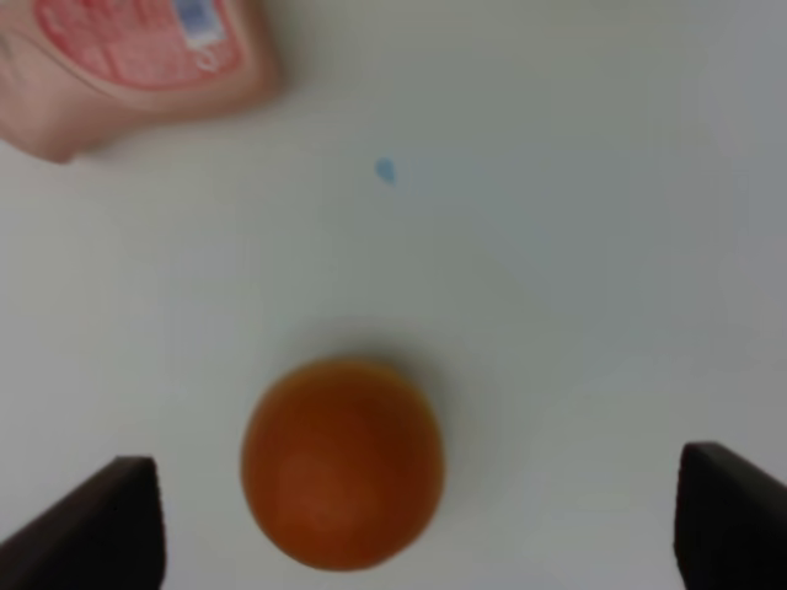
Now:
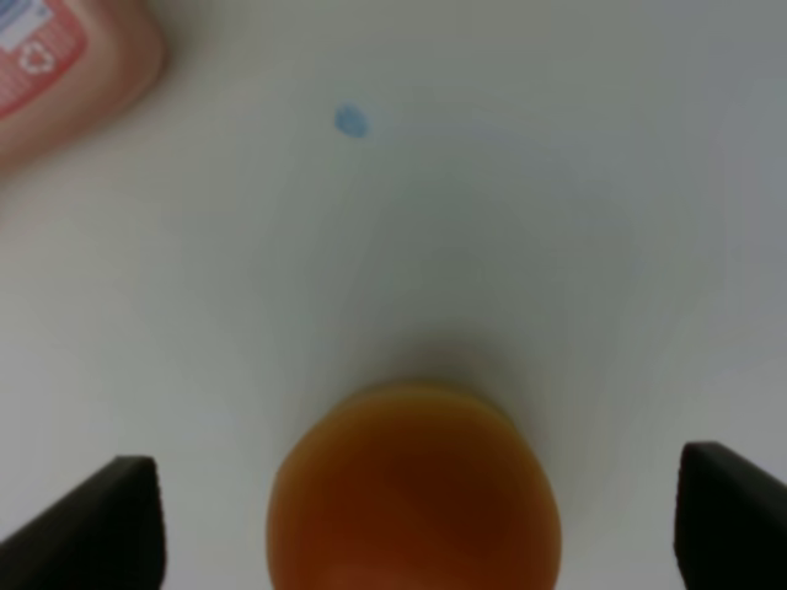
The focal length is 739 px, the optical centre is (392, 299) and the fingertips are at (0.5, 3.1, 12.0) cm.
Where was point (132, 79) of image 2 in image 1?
[258, 93]
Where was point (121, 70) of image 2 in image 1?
[254, 86]
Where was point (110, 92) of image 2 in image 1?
[242, 96]
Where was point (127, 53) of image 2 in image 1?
[262, 77]
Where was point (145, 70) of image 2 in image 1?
[268, 91]
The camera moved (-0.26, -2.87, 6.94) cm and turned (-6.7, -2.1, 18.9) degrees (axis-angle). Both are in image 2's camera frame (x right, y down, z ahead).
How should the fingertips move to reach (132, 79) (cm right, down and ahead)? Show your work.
Match in image 1: (258, 93)
Lens distortion: small
Without the rotation = (258, 93) rotated by (6.7, 2.1, -18.9) degrees = (206, 53)
Parallax in x = 206 - 132 = 74 px
Pixels from centre = 206 - 392 = -186 px
Depth = (focal length * move right - pixels from centre * move ahead) / parallax = (739 * (-0.26) - (-186) * 6.94) / 74 = (-192.14 - (-1290.84)) / 74 = 1098.7 / 74 = 14.8 cm
Right of the camera = (x - centre x) * depth / focal length = (132 - 392) * 14.8 / 739 = -5.2 cm
Down from the camera = (y - centre y) * depth / focal length = (79 - 299) * 14.8 / 739 = -4.4 cm
From the fingertips = (right, down, depth) - fingertips = (-5.2, -4.4, 14.8) - (0.5, 3.1, 12.0) = (-5.7, -7.5, 2.8) cm
Would closing now pinch that exact spot? no
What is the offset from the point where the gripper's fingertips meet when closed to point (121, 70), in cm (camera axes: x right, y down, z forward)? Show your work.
Match in image 1: (254, 86)
Lens distortion: small
Without the rotation = (254, 86) rotated by (6.7, 2.1, -18.9) degrees = (199, 47)
Parallax in x = 199 - 121 = 78 px
Pixels from centre = 199 - 392 = -193 px
Depth = (focal length * move right - pixels from centre * move ahead) / parallax = (739 * (-0.26) - (-193) * 6.94) / 78 = (-192.14 - (-1339.42)) / 78 = 1147.28 / 78 = 14.7 cm
Right of the camera = (x - centre x) * depth / focal length = (121 - 392) * 14.7 / 739 = -5.4 cm
Down from the camera = (y - centre y) * depth / focal length = (70 - 299) * 14.7 / 739 = -4.6 cm
From the fingertips = (right, down, depth) - fingertips = (-5.4, -4.6, 14.7) - (0.5, 3.1, 12.0) = (-5.9, -7.7, 2.7) cm
Would closing now pinch that exact spot? no
